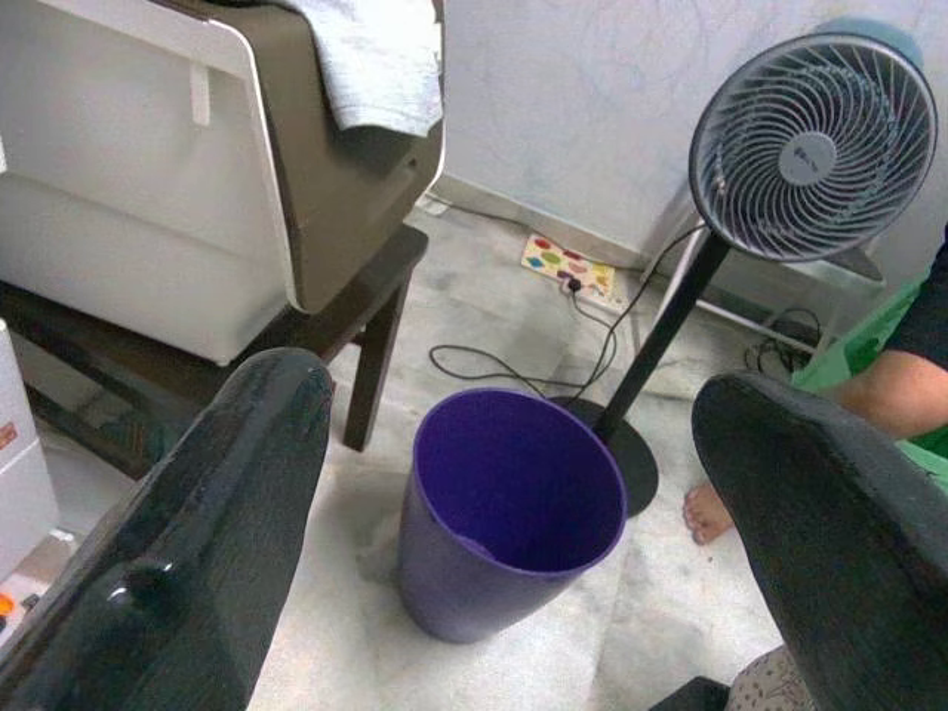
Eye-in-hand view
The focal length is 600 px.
Query: Can I get the width of the purple bin?
a. 1.4 inches
b. 10.4 inches
c. 5.3 inches
d. 2.7 inches
Result: b
